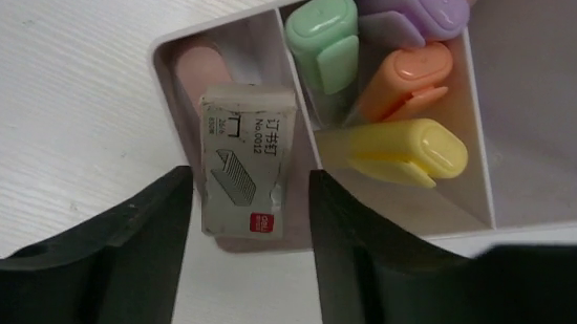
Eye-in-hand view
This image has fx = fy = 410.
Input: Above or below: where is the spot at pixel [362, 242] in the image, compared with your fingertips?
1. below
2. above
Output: 1. below
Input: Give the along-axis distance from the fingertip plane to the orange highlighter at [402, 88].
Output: 11 mm
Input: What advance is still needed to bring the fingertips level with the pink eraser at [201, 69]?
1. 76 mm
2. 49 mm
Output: 2. 49 mm
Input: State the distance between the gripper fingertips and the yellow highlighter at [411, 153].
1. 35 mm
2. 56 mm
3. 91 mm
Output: 2. 56 mm
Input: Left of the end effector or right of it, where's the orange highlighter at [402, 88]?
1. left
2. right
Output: 2. right
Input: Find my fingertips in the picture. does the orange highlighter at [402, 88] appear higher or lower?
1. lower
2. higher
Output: 2. higher
